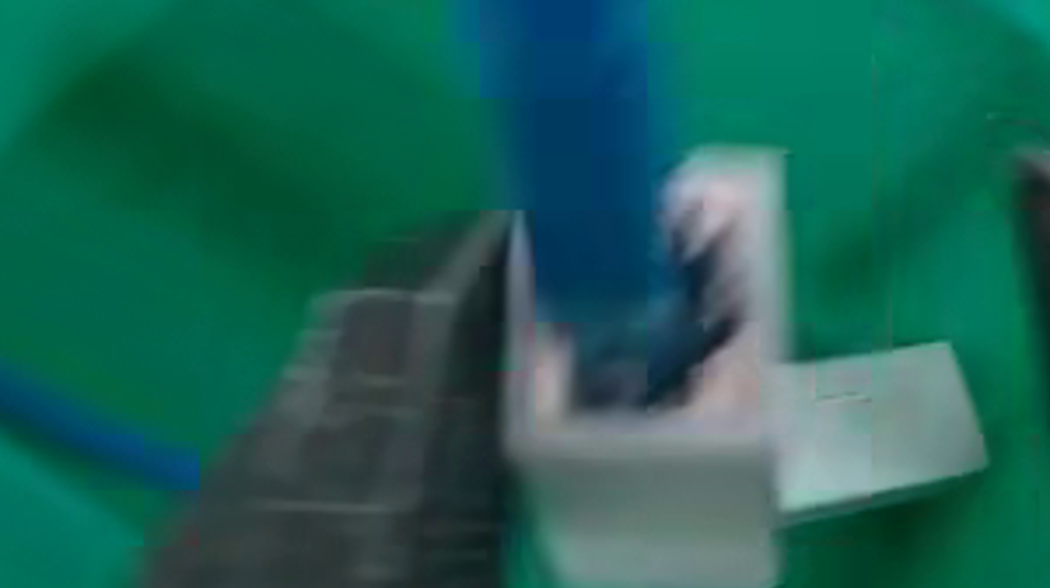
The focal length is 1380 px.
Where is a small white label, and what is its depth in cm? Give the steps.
Position in the image: (876, 428)
Edges: (858, 355), (885, 500)
Size in the image = sqrt((885 - 858)^2 + (500 - 355)^2) = 147 px
Real size: about 2.0 cm
Depth = focal length * real size / size in the image = 1380 * 2.0 / 147 = 18.8 cm
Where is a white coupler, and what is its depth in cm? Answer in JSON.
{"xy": [649, 449], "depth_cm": 8.6}
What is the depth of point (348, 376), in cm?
7.4
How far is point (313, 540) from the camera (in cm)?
6.2
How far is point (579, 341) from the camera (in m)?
0.087
